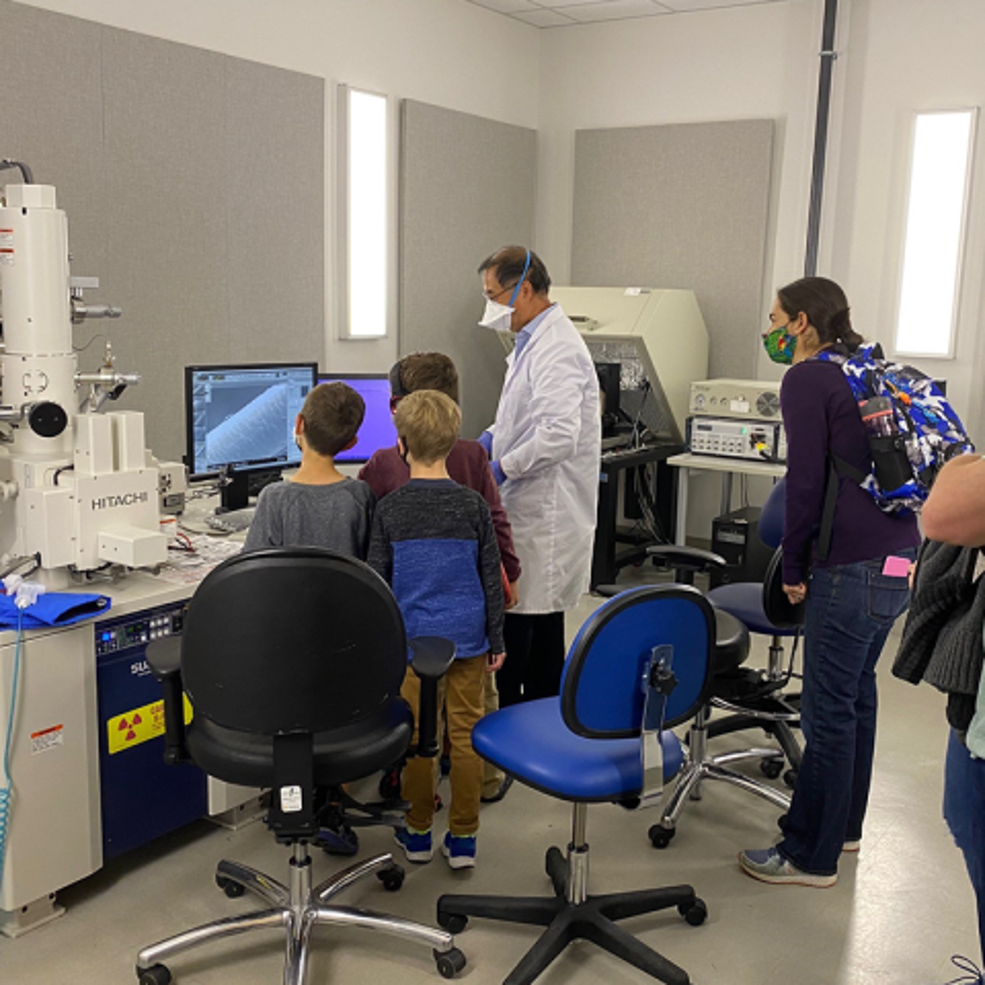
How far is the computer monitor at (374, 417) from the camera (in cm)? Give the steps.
Opposite edges: (357, 374), (357, 463)
Physical size ≈ 27.7 cm
Apparent size = 463 - 374 = 89 px
Focal length ≈ 1070 px
Distance = focal length · physical size / apparent size = 1070 · 27.7 / 89 = 333.0 cm
